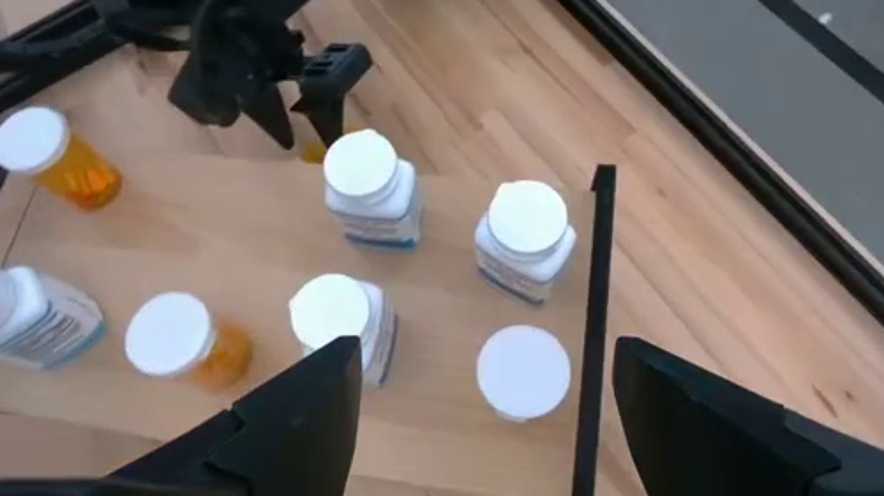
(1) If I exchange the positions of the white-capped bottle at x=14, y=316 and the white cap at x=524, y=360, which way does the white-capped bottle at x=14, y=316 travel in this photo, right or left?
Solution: right
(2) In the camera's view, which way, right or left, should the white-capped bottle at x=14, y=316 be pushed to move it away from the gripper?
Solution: left
